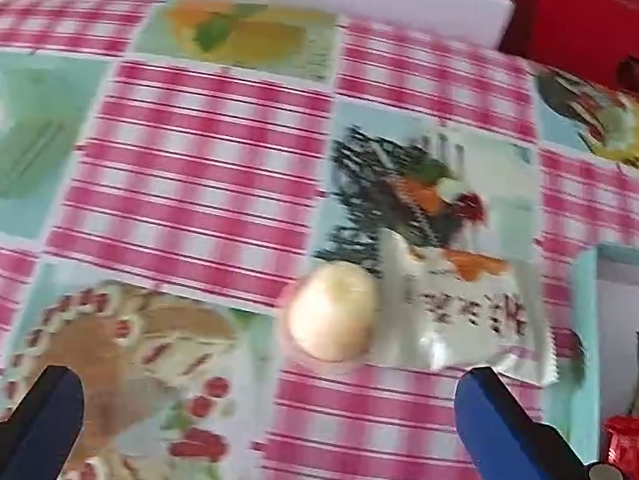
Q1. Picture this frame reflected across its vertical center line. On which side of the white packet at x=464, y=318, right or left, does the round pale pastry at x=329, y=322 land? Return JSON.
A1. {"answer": "right"}

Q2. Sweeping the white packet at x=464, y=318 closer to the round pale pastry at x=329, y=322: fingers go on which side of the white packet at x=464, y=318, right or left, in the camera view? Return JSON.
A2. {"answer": "right"}

